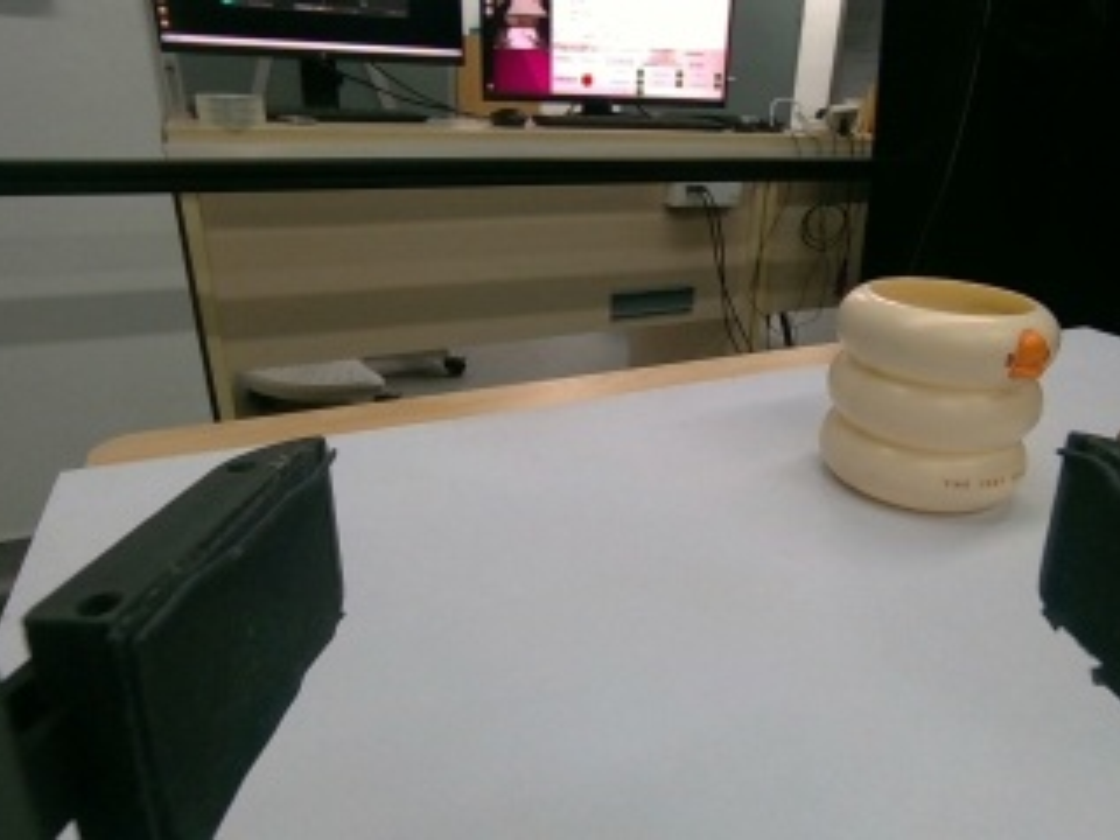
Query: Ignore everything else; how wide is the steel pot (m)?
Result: not in view
Query: Do you have the pot in sight?
Result: yes
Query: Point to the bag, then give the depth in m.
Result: no bag in this image
